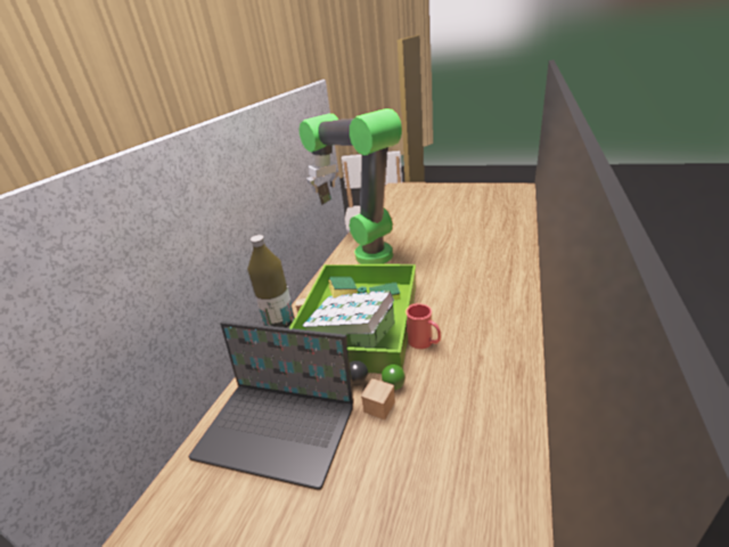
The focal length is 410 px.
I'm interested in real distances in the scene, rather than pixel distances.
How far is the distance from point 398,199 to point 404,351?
108.5 cm

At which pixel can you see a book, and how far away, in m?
[351, 313], 1.025 m

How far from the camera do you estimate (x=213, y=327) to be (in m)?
1.38

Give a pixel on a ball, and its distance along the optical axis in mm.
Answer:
(393,376), 917 mm

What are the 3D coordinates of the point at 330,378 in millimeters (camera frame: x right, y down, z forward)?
(-74, 232, 894)

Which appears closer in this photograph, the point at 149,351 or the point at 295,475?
the point at 295,475

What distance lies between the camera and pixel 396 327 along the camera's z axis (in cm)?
113.7

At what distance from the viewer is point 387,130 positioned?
1178 mm

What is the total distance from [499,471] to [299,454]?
38.7cm

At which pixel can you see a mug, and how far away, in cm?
(420, 327), 101.9 cm

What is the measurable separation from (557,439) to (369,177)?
88.2 centimetres

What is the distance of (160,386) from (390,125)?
3.306 ft

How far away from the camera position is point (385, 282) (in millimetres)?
1328

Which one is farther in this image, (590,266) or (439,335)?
(439,335)

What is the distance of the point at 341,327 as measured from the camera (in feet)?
3.31

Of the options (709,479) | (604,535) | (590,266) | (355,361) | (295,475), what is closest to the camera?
(709,479)

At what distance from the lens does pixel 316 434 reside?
0.85 metres

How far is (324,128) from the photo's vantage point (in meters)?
1.38

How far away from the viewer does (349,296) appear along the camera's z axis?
111.9 centimetres

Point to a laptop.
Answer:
(281, 405)

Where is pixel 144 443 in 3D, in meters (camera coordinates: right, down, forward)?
(-0.617, 0.477, 1.138)
